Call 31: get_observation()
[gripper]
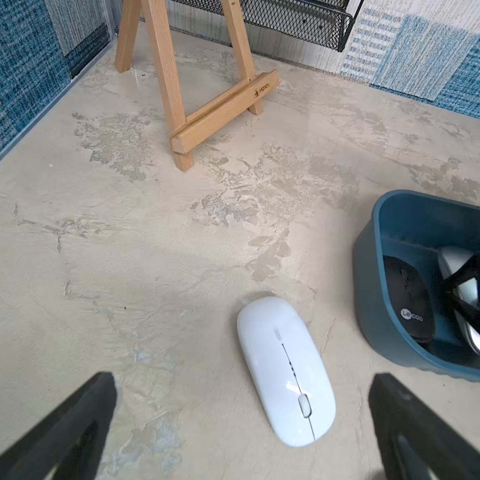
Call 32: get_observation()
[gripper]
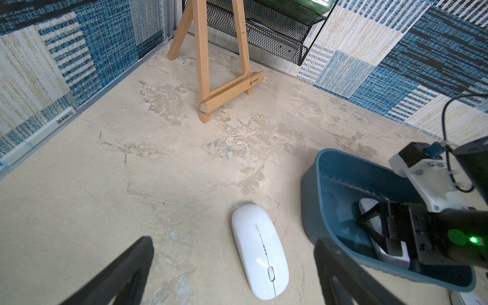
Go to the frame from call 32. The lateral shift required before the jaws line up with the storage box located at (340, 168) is 201 millimeters right.
